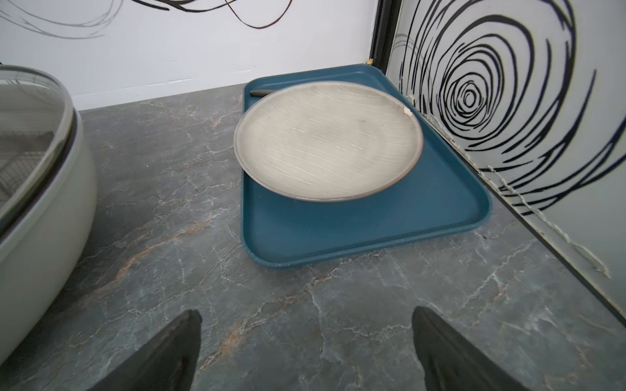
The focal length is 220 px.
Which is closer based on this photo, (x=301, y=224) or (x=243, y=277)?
(x=243, y=277)

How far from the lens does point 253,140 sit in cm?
25.5

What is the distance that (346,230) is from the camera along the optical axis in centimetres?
19.3

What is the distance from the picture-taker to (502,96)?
9.73 inches

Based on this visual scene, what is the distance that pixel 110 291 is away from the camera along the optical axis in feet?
0.572

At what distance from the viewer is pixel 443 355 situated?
7.6 cm

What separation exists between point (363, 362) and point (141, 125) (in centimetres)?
38.2

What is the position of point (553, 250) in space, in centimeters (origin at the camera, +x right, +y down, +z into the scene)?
(20.2, 4.2, 17.9)

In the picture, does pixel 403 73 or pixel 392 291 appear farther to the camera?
pixel 403 73

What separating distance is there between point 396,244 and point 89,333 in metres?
0.236

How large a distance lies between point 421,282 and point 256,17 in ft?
1.393

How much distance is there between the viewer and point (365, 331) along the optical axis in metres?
0.149

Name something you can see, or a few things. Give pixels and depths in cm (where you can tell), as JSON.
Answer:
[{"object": "blue tray", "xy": [372, 230], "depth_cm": 19.2}, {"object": "pale pan", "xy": [44, 203]}]

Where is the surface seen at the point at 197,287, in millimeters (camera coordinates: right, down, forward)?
(-87, 68, 173)

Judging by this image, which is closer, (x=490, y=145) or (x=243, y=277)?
(x=243, y=277)

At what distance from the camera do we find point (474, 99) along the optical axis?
282 mm

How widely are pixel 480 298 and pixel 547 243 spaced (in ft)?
0.276

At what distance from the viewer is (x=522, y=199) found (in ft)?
0.813
